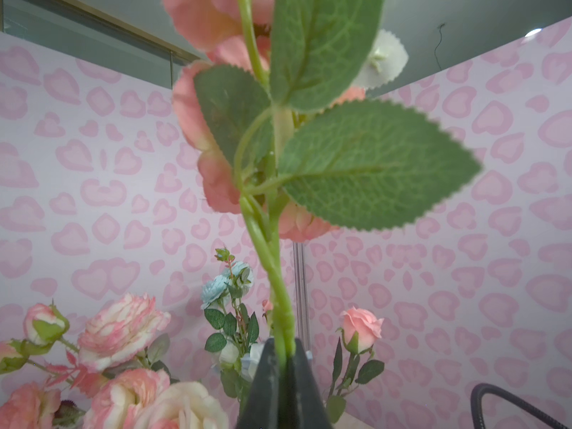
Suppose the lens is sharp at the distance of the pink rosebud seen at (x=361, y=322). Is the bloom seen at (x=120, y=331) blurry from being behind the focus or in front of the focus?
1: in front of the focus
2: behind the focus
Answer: 1
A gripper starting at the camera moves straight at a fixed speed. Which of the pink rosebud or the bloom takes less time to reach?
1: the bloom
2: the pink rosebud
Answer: 1
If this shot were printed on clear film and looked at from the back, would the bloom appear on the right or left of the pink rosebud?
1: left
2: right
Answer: 2
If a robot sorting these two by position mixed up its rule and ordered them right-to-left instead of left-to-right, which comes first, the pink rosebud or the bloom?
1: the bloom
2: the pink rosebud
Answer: 2
